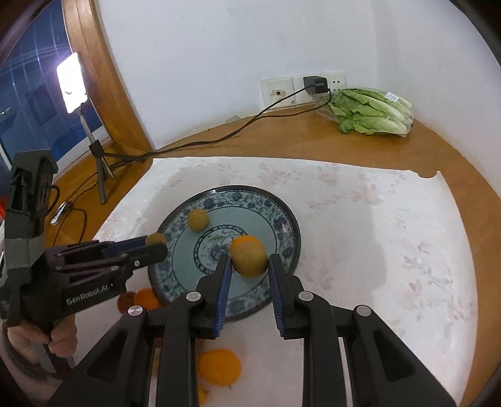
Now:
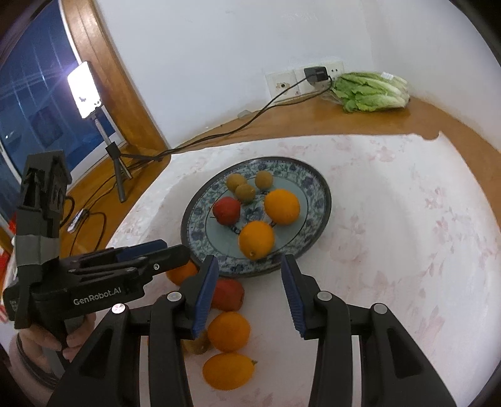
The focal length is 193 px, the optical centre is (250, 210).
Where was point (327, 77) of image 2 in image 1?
[327, 90]
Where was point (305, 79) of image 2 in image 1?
[303, 89]
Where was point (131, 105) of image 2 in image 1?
[118, 103]
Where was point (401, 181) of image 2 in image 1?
[384, 231]
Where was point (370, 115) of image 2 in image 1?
[366, 139]
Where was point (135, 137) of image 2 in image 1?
[119, 136]
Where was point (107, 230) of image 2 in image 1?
[87, 232]
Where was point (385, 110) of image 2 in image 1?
[383, 135]
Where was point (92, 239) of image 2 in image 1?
[72, 239]
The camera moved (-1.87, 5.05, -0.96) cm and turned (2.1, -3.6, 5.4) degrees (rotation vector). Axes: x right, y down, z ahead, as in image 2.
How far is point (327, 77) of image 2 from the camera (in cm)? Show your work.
Same point in image 1: (327, 90)
Lens distortion: too large to triangulate
Depth by eye ≈ 39.7 cm
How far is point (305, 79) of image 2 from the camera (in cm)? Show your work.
Same point in image 1: (303, 89)
Lens distortion: too large to triangulate
Depth by eye ≈ 44.8 cm
